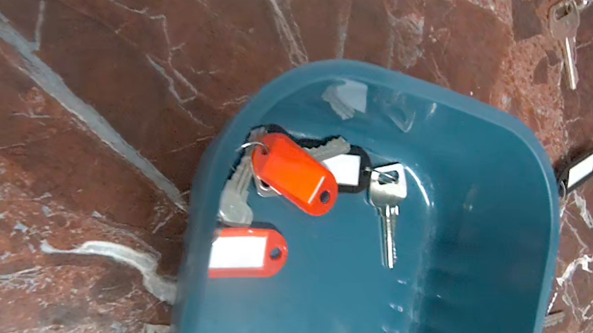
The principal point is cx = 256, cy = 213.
In the camera's frame, with x right, y up, z forward, what is the (x, y, z) position of the red-tagged key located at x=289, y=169 in centimeters?
[1.5, 2.0, 19.4]
